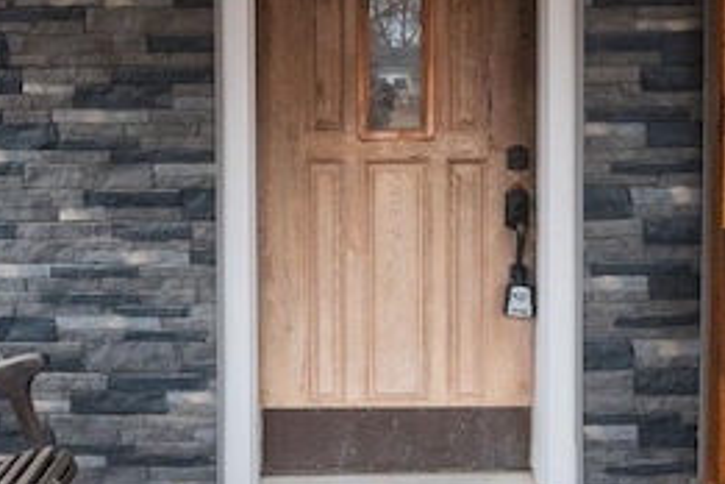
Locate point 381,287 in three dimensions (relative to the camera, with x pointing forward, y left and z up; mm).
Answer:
(2631, -57, -129)

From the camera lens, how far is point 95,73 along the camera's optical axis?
2280 millimetres

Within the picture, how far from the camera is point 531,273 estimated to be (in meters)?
2.57

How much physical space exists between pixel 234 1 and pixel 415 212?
0.85 metres

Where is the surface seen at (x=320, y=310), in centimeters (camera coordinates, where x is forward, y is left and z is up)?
(265, 13, -20)

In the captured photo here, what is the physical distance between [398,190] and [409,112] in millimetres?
243

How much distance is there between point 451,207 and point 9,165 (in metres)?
1.31

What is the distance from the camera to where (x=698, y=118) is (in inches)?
92.2

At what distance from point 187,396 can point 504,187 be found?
112 centimetres

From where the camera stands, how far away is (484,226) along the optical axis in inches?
102

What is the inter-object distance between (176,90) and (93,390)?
0.89 metres

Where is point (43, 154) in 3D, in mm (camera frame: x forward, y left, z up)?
(2320, 909, 254)

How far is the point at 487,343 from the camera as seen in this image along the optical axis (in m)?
2.66

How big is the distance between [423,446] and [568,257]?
77 cm

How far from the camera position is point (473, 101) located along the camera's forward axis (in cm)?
253

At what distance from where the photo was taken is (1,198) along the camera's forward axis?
92.1 inches

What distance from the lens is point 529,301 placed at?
2.53 m

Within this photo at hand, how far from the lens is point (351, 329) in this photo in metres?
2.65
